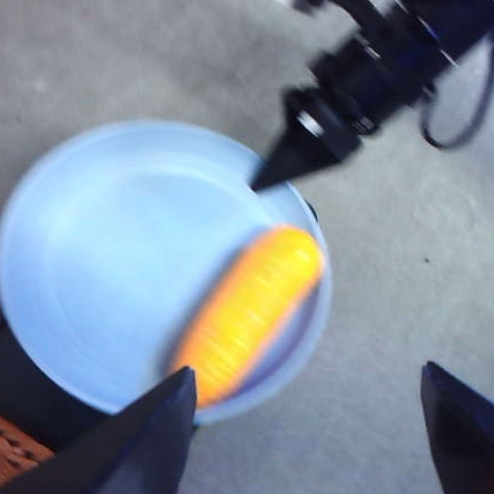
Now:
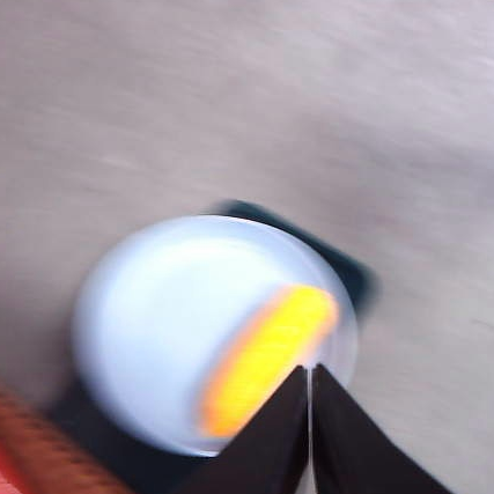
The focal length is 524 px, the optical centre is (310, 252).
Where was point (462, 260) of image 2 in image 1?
[402, 195]
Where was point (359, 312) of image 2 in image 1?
hidden
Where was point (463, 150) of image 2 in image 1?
hidden
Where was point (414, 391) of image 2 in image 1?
[352, 327]
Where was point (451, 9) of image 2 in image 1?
out of view
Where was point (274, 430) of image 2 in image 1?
on the gripper
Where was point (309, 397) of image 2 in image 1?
on the gripper
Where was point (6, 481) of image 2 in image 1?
out of view
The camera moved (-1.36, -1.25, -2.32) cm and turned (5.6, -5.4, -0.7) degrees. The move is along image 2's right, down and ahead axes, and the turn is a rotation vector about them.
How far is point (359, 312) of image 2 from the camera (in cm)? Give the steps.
Same point in image 1: hidden, so can't triangulate
Estimated depth ≈ 47.8 cm
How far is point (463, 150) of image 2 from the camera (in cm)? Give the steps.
Same point in image 1: hidden, so can't triangulate
Estimated depth ≈ 60.9 cm
